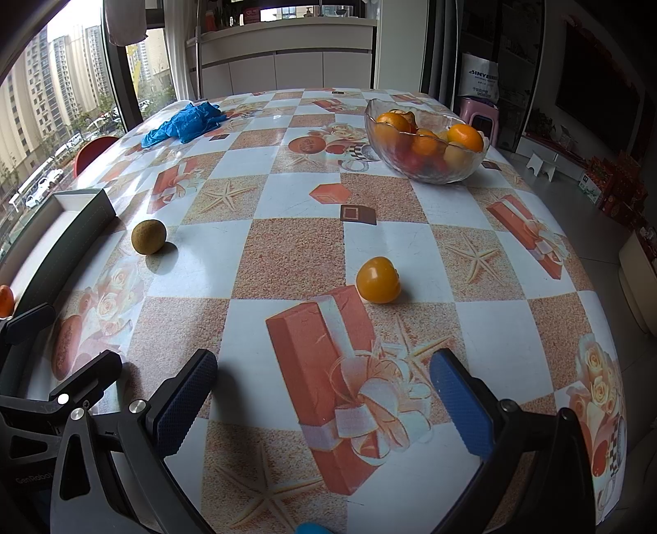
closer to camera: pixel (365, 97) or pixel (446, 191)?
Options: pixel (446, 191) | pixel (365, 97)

pixel (446, 191)

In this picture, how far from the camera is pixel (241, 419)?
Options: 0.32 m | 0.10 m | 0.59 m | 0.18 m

0.10 m

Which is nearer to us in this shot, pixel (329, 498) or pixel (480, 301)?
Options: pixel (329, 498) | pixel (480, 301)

pixel (329, 498)

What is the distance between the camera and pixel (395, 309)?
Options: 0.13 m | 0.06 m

0.13 m

